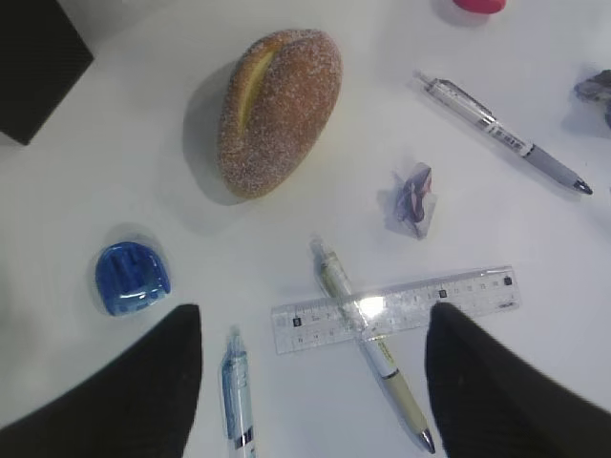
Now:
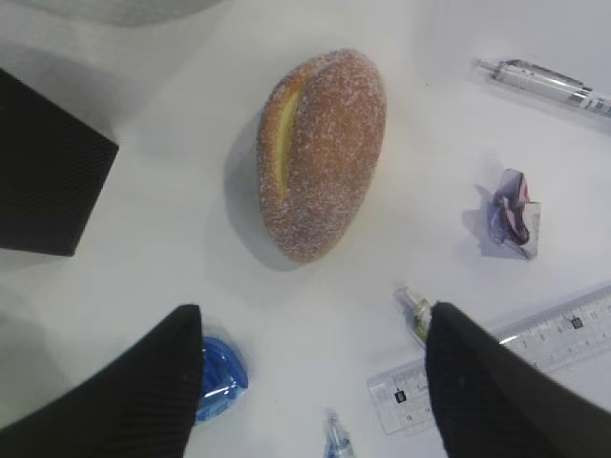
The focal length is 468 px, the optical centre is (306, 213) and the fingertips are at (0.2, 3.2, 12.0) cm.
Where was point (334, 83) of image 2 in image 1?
[305, 53]
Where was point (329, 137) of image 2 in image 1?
[291, 95]
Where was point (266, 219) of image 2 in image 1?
[221, 152]
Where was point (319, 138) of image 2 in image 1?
[283, 94]
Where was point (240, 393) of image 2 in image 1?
[161, 297]
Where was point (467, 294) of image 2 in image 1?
[365, 255]
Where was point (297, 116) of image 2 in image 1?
[268, 72]
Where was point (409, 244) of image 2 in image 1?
[330, 206]
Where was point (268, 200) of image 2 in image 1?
[227, 135]
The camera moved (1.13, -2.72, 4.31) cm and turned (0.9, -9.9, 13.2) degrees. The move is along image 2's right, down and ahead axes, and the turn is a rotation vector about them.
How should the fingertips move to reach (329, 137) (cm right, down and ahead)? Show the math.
Match in image 1: (291, 95)
Lens distortion: small
Without the rotation = (291, 95) rotated by (-0.9, 9.9, -13.2) degrees = (346, 99)
Parallax in y = 99 - 137 = -38 px
Pixels from centre = 99 - 213 = -114 px
Depth = (focal length * move down - pixels from centre * move ahead) / parallax = (468 * (-2.72) - (-114) * 4.31) / (-38) = (-1272.96 - (-491.34)) / (-38) = -781.62 / (-38) = 20.6 cm
Right of the camera = (x - centre x) * depth / focal length = (329 - 306) * 20.6 / 468 = 1.0 cm
Down from the camera = (y - centre y) * depth / focal length = (137 - 213) * 20.6 / 468 = -3.3 cm
Offset = (right, down, depth) - fingertips = (1.0, -3.3, 20.6) - (0.2, 3.2, 12.0) = (0.8, -6.5, 8.6) cm
Would closing now pinch that exact spot? no
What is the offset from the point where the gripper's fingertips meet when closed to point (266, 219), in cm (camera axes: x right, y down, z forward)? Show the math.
Match in image 1: (221, 152)
Lens distortion: small
Without the rotation = (221, 152) rotated by (-0.9, 9.9, -13.2) degrees = (292, 172)
Parallax in y = 172 - 219 = -47 px
Pixels from centre = 172 - 213 = -41 px
Depth = (focal length * move down - pixels from centre * move ahead) / parallax = (468 * (-2.72) - (-41) * 4.31) / (-47) = (-1272.96 - (-176.71)) / (-47) = -1096.25 / (-47) = 23.3 cm
Right of the camera = (x - centre x) * depth / focal length = (266 - 306) * 23.3 / 468 = -2.0 cm
Down from the camera = (y - centre y) * depth / focal length = (219 - 213) * 23.3 / 468 = 0.3 cm
Offset = (right, down, depth) - fingertips = (-2.0, 0.3, 23.3) - (0.2, 3.2, 12.0) = (-2.2, -2.9, 11.3) cm
Would closing now pinch that exact spot? no
